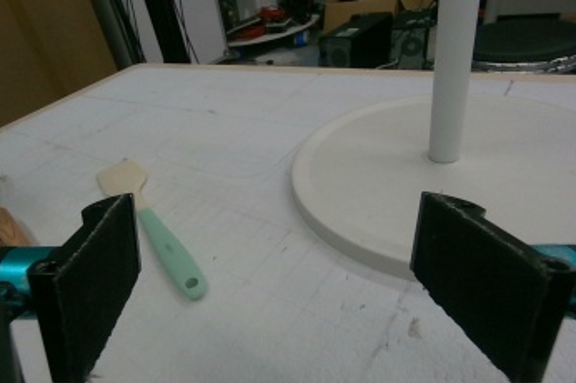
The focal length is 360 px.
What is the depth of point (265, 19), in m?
2.790
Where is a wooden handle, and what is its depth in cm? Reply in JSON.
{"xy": [4, 228], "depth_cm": 28.3}
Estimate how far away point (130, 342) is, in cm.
19.4
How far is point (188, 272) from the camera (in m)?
0.216
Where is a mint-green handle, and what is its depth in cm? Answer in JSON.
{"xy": [177, 262], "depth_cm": 22.4}
